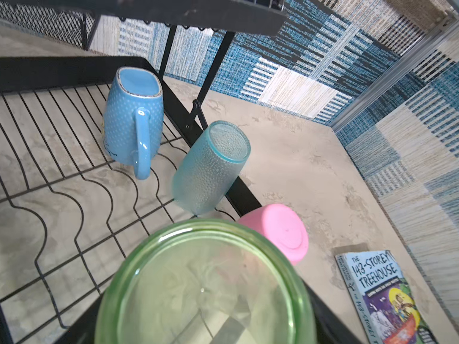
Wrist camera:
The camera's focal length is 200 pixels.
Toward the opaque pink cup, the blue mug must move in the image in this vertical direction: down.
If the opaque pink cup were picked up and set down at the blue mug, it would have traveled across the image to the left.
